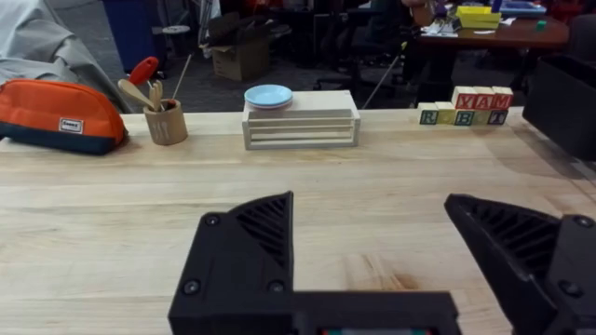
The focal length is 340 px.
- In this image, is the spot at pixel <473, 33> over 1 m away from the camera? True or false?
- True
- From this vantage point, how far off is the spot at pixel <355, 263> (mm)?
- ~365 mm
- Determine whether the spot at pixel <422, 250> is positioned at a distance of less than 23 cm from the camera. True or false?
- False
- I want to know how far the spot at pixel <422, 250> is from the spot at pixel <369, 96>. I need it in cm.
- ~267.9 cm
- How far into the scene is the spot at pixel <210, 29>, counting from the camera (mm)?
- ~2953 mm
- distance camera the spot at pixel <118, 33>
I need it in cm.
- ~313.6 cm
